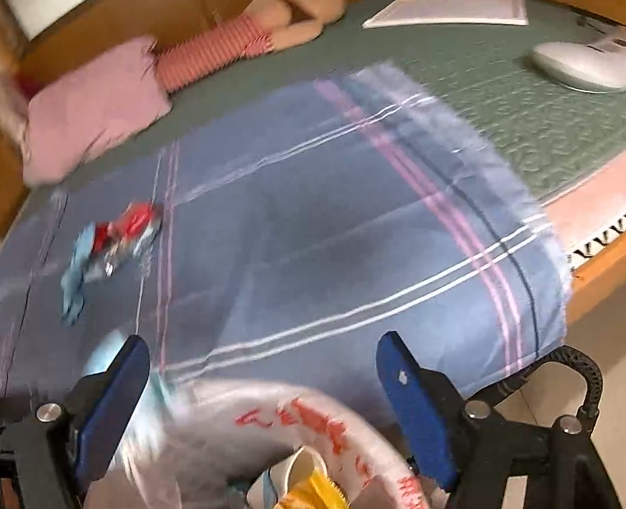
Along the camera's viewing axis, the spot at pixel [484, 345] is 29.0 centimeters out.
From the viewpoint of this photo, the spot at pixel [127, 287] is 43.4 centimeters away.
Between the spot at pixel [560, 179] and the spot at pixel [141, 296], the greater distance from the camera belongs to the spot at pixel [141, 296].
